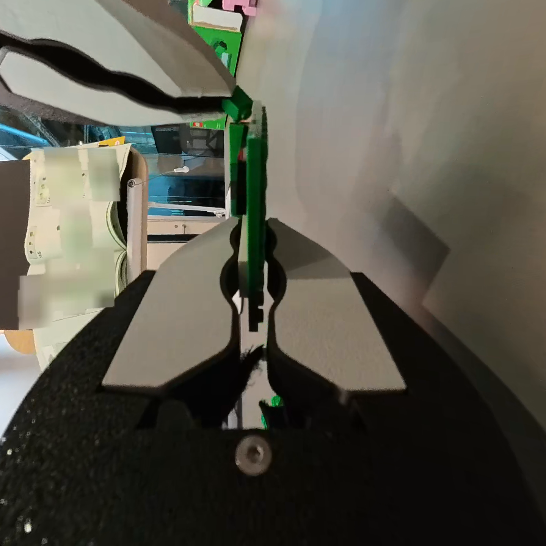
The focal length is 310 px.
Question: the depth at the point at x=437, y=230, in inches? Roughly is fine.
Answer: Its depth is about 4 inches.

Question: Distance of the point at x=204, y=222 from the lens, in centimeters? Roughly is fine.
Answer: It's roughly 388 centimeters from the lens.

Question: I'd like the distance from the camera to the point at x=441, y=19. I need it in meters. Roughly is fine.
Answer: The camera is 0.09 meters from the point at x=441, y=19.

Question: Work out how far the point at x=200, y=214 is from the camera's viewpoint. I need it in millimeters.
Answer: 3987 millimeters or so.

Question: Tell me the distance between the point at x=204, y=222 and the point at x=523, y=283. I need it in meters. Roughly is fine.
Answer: Straight line: 3.99 meters.

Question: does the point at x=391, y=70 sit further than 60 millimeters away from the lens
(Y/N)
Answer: Y

